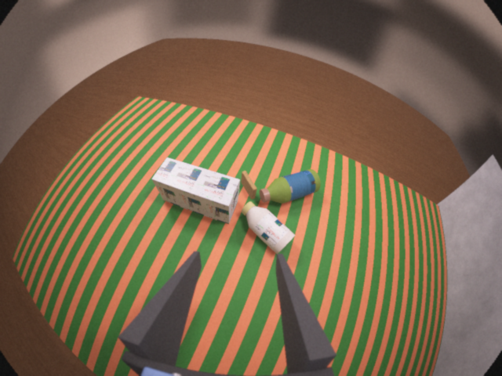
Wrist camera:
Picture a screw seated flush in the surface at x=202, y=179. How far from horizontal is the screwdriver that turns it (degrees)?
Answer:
90 degrees.
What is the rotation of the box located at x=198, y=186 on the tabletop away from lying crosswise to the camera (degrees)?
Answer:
17 degrees.
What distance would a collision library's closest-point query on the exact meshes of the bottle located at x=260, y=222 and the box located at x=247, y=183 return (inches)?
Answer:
1 inch.
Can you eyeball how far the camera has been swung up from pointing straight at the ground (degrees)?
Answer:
34 degrees.
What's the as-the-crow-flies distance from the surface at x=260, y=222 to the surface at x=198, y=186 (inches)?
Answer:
5 inches.
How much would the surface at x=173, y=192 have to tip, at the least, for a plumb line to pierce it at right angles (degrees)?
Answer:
90 degrees.
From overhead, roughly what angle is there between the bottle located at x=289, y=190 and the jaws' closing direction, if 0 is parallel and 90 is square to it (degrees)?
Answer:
23 degrees.
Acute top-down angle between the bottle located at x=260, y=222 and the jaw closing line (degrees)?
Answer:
45 degrees.
